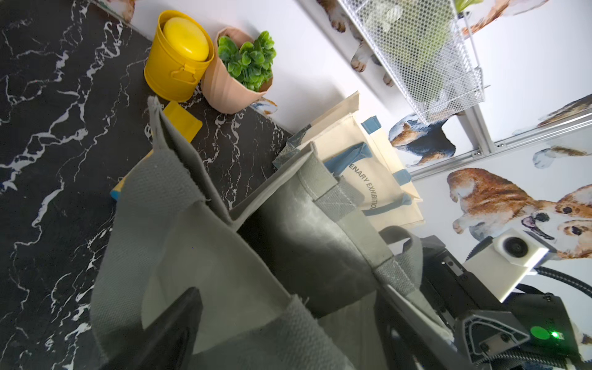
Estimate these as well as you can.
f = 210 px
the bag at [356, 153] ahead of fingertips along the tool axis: 35.4 cm
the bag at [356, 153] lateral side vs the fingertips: right
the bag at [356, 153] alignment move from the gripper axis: 14.2 cm right / 6.2 cm down
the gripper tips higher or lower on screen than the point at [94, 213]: lower
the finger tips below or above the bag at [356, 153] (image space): below
